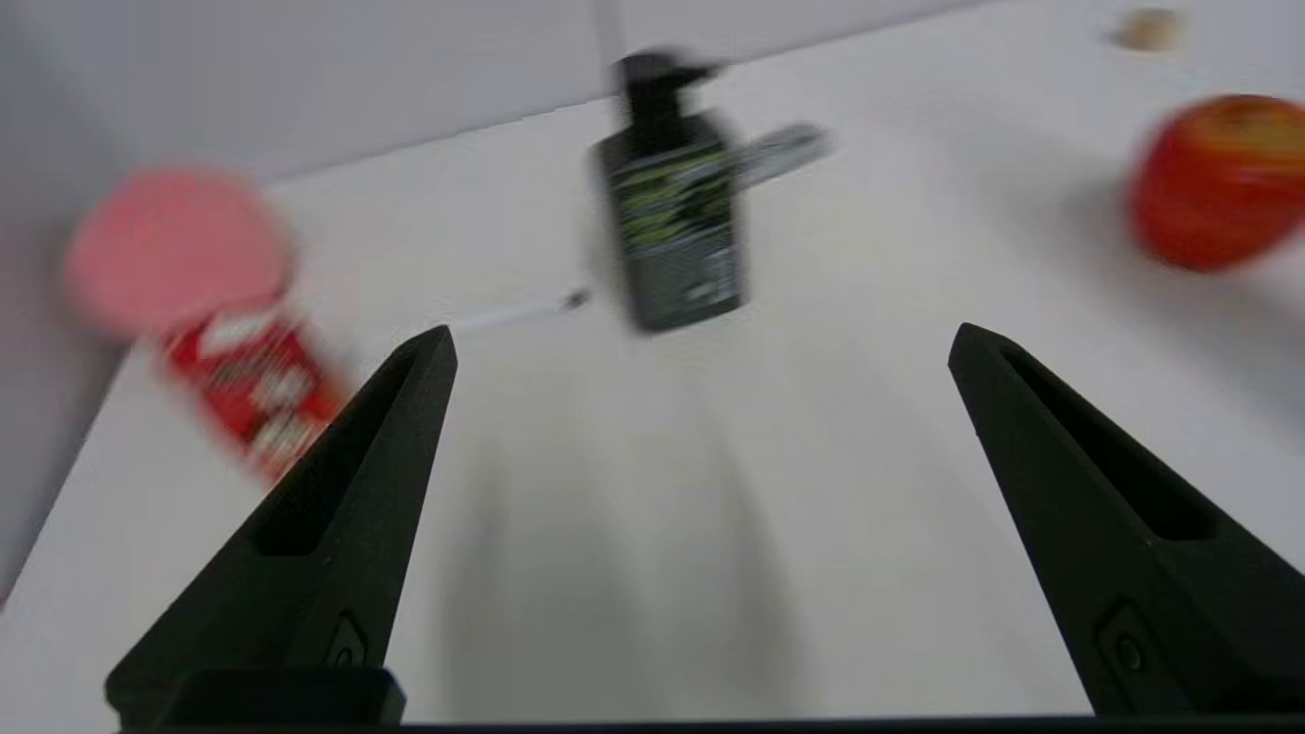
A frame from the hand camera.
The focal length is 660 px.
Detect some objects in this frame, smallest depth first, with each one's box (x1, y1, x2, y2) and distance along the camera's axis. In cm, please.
1. red snack packet: [163, 310, 346, 484]; 27.2 cm
2. black pump bottle: [596, 51, 743, 331]; 29.4 cm
3. pink round object: [65, 167, 292, 337]; 38.2 cm
4. gray metal object: [735, 122, 832, 189]; 45.2 cm

